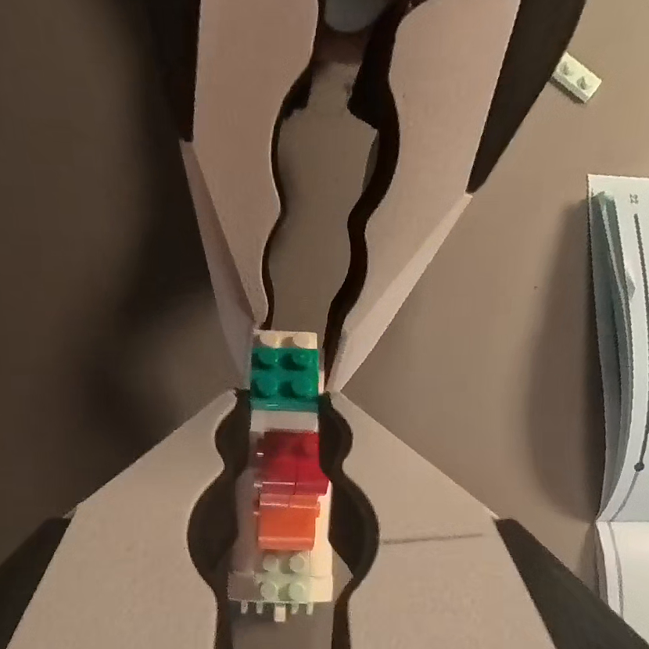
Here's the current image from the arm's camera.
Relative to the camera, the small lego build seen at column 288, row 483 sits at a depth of 154 mm.
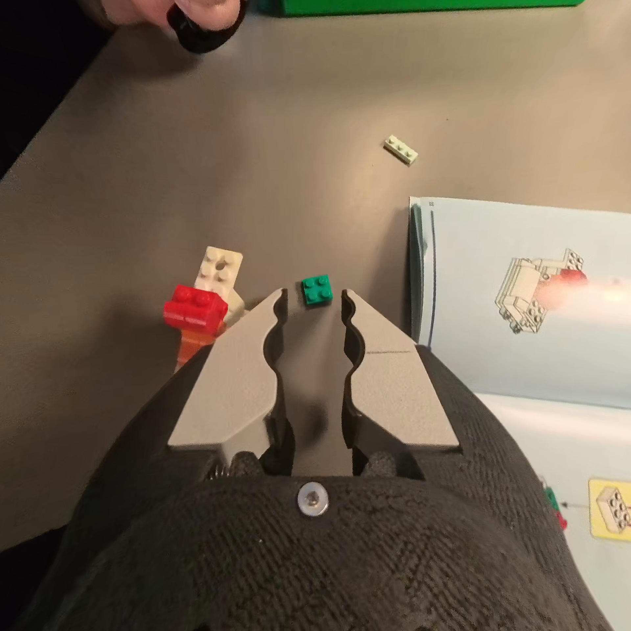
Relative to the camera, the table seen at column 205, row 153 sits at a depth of 185 mm.
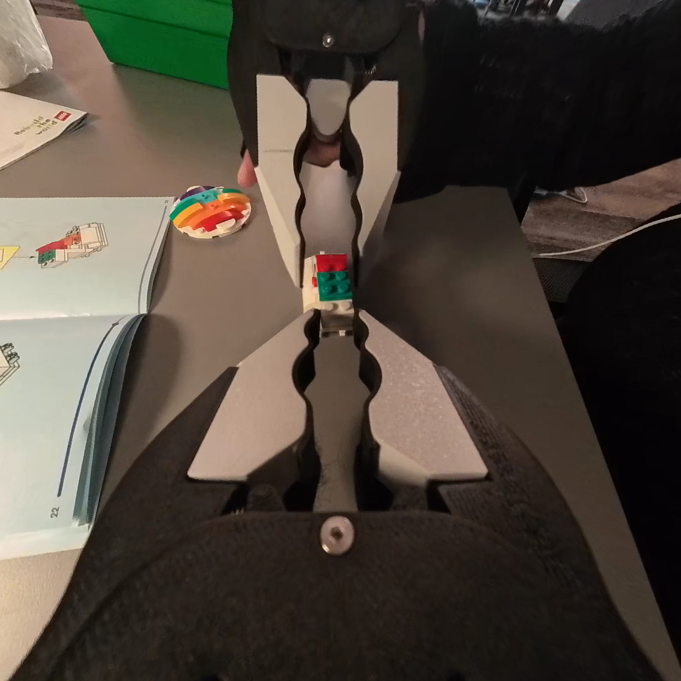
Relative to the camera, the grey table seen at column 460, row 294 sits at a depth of 220 mm.
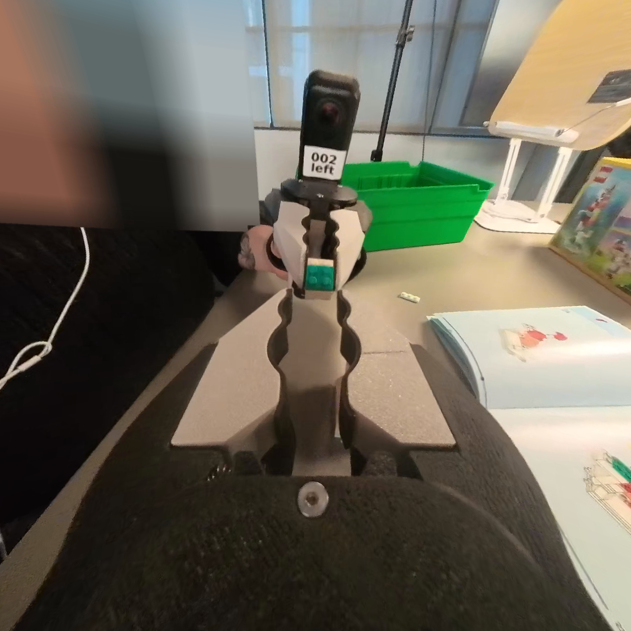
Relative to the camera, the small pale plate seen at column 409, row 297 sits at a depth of 343 mm.
